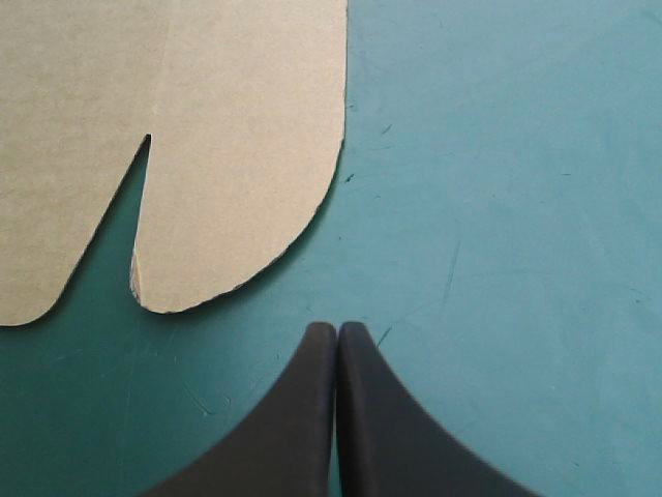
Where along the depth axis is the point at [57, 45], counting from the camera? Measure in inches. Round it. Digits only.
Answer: 12
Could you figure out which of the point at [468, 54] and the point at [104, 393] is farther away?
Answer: point at [468, 54]
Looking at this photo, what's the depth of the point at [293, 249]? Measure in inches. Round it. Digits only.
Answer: 9
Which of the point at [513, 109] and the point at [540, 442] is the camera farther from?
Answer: point at [513, 109]
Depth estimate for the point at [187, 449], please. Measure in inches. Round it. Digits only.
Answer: 8
